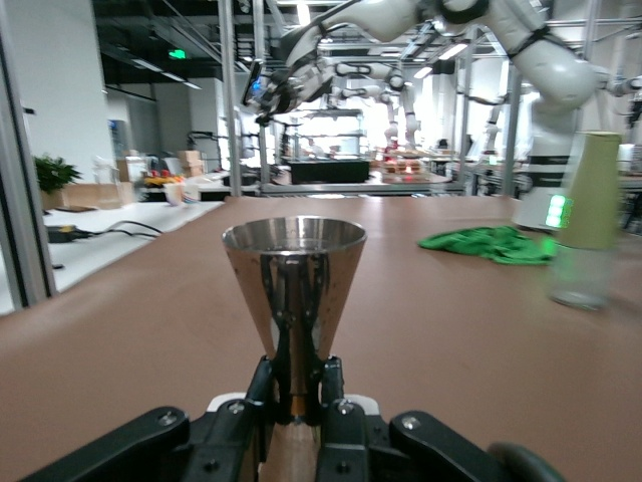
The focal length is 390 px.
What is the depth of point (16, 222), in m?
0.504
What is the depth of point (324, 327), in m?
0.124
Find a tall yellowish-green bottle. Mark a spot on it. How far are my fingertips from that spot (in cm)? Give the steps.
Where the fingertips would meet: at (299, 392), depth ≈ 16.4 cm
Tall yellowish-green bottle: at (587, 210), depth ≈ 50.2 cm
Forward = object depth − fingertip depth = 50.2 − 16.4 = 33.8 cm
Right of the fingertips ≈ 35.3 cm
Down from the fingertips ≈ -10.7 cm
Total distance = √(forward² + right² + down²) = √(33.8² + 35.3² + (-10.7)²) = 50.0 cm
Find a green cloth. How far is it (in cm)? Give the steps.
Position in the image: (503, 245)
Edge pixels: (419, 245), (537, 245)
Size in pixels = 537 − 419 = 118 px
Actual size ≈ 23.7 cm
Depth = focal length × actual size / size in pixels = 390 × 23.7 / 118 = 78.3 cm
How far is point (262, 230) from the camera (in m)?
0.146
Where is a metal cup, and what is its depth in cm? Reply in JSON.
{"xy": [293, 263], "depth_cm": 10.9}
